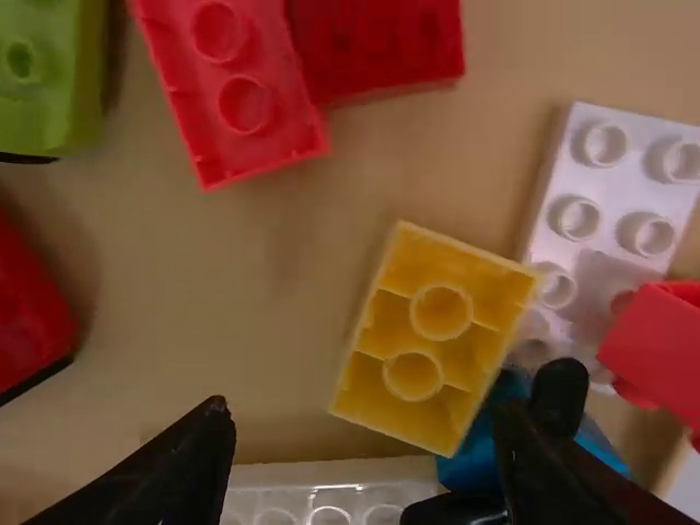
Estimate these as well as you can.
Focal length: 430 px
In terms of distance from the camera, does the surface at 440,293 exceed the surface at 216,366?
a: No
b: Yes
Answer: a
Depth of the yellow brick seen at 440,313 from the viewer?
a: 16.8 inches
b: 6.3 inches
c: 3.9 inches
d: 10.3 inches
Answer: c
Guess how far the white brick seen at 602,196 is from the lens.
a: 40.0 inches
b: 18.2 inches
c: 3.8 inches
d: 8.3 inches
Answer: c
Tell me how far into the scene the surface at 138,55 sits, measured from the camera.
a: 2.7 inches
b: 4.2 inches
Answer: b
